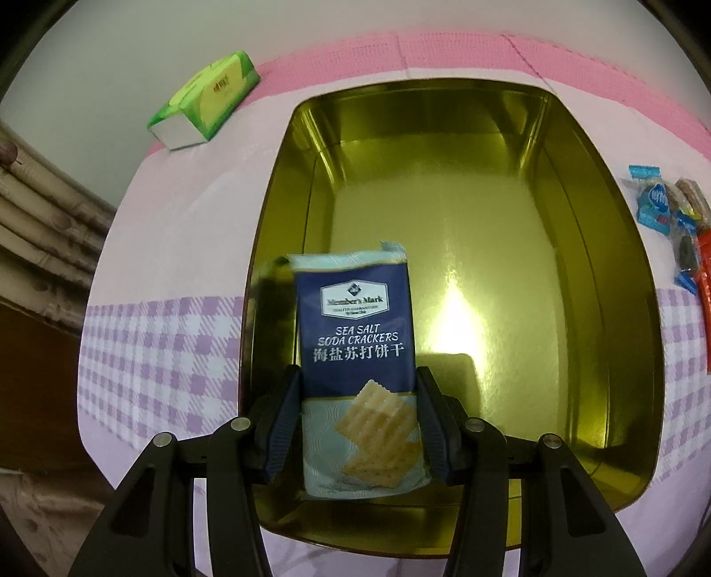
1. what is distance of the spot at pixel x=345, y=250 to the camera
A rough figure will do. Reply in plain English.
Measured from the camera, the spot at pixel x=345, y=250 is 0.15 meters away.
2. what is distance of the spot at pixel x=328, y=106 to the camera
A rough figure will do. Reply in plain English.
Measured from the camera, the spot at pixel x=328, y=106 is 0.14 meters away.
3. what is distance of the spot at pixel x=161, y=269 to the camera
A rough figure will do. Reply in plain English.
Measured from the camera, the spot at pixel x=161, y=269 is 0.19 meters away.
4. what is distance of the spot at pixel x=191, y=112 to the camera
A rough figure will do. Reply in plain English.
Measured from the camera, the spot at pixel x=191, y=112 is 0.20 meters away.
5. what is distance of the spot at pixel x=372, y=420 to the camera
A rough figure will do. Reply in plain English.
Measured from the camera, the spot at pixel x=372, y=420 is 0.10 meters away.
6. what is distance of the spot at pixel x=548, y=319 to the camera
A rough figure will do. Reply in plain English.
Measured from the camera, the spot at pixel x=548, y=319 is 0.12 meters away.
